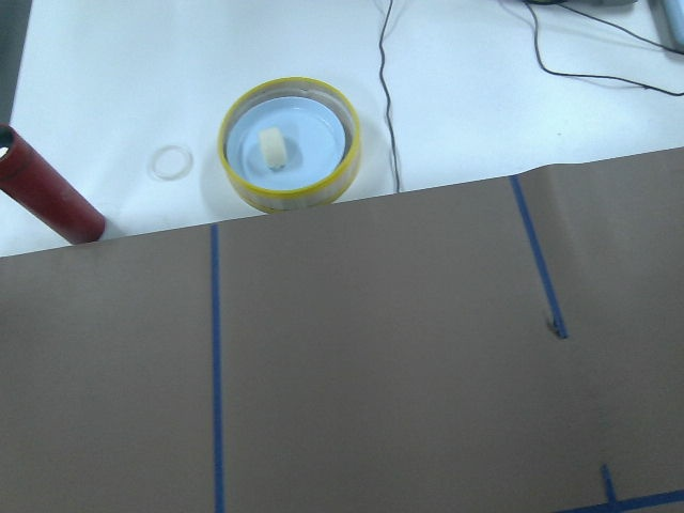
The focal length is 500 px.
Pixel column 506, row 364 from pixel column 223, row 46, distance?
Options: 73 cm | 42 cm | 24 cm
73 cm
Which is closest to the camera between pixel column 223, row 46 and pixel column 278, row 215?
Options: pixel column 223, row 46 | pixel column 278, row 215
pixel column 278, row 215
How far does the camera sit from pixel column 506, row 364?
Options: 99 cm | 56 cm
56 cm
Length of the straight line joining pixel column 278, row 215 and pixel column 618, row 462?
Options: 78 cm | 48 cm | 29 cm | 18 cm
48 cm
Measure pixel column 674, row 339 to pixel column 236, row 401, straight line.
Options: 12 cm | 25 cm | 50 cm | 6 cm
50 cm
